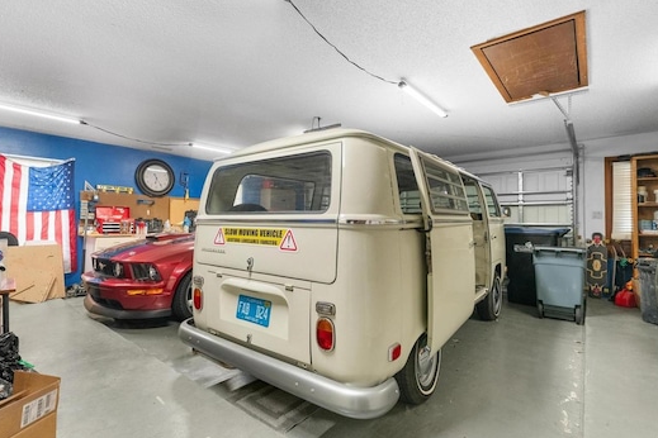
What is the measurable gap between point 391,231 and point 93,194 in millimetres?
6655

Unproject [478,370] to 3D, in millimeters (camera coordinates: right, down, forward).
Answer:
(1345, 1374, 3043)

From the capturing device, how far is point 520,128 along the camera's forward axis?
229 inches

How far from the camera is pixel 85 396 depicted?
2.33 metres

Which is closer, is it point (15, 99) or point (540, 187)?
point (15, 99)

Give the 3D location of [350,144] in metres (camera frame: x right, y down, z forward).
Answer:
(0.11, -0.43, 1.78)

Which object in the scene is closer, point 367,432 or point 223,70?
point 367,432

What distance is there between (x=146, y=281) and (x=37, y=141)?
4.52 meters

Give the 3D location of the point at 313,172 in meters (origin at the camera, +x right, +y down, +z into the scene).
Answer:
(-0.11, -0.30, 1.98)

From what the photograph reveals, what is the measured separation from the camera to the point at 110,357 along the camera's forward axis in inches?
117

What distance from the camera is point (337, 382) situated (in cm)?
168

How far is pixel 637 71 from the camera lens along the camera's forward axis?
3594mm

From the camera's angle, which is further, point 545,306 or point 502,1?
point 545,306

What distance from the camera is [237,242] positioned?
2136 millimetres

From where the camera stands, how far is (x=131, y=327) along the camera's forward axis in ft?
12.6

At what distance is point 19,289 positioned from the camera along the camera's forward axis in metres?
4.85

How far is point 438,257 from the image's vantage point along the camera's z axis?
216 cm

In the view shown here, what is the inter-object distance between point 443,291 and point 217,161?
1.99 metres

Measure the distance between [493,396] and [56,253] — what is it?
22.5 feet

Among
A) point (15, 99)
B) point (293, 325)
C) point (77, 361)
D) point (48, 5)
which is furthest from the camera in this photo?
point (15, 99)

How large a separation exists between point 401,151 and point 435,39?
57.8 inches

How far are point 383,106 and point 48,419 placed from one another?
15.3 feet

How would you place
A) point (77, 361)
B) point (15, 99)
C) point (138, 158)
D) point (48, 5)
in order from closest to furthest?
point (48, 5) < point (77, 361) < point (15, 99) < point (138, 158)
